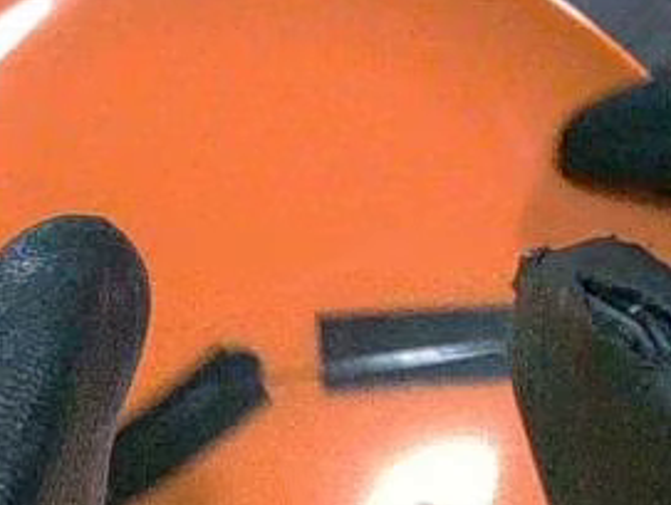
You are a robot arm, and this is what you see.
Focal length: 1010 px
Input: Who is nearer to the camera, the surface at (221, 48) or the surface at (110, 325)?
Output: Looking at the surface at (221, 48) and the surface at (110, 325), what sits nearer the lens is the surface at (110, 325).
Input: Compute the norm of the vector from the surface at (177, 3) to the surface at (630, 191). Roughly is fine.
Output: The vector from the surface at (177, 3) to the surface at (630, 191) has a length of 126 mm.
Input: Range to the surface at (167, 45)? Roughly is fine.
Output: Looking through the camera, the surface at (167, 45) is about 266 mm away.
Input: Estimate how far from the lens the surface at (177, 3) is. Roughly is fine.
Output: The distance between the lens and the surface at (177, 3) is 268 mm.
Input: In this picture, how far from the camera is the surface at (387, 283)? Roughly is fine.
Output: Looking through the camera, the surface at (387, 283) is about 251 mm away.
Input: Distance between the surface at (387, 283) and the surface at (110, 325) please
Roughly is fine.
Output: The actual distance between the surface at (387, 283) and the surface at (110, 325) is close to 168 mm.
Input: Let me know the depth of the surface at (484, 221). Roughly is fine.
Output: The surface at (484, 221) appears at a camera distance of 253 mm.
